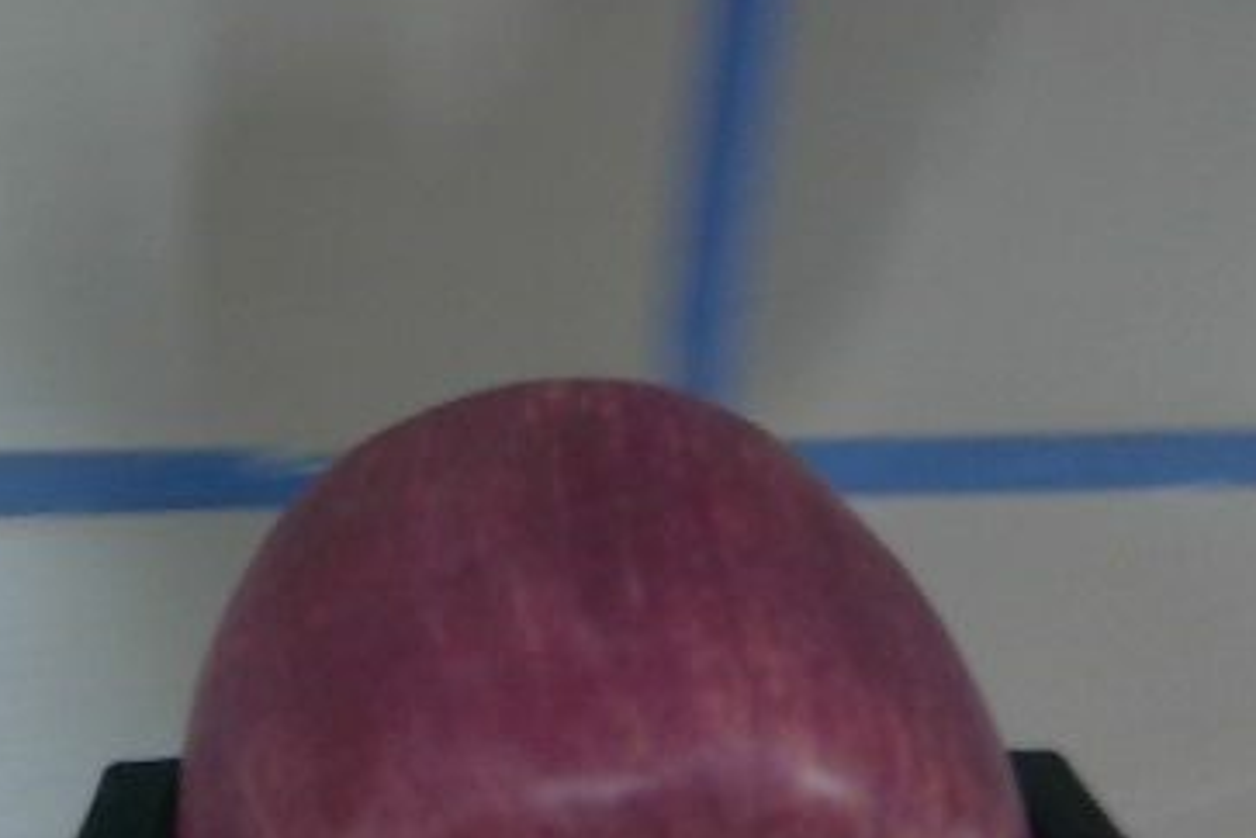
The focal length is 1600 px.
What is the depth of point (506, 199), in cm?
23.2
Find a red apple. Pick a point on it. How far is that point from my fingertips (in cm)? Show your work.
Where the fingertips would meet: at (576, 817), depth ≈ 16.0 cm
Red apple: at (593, 756), depth ≈ 11.3 cm
Forward = object depth - fingertip depth = 11.3 - 16.0 = -4.7 cm
Right of the fingertips ≈ -0.3 cm
Down from the fingertips ≈ -2.1 cm
Distance = √(forward² + right² + down²) = √((-4.7)² + (-0.3)² + (-2.1)²) = 5.2 cm
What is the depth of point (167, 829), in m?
0.143
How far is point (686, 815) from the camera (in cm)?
11.2
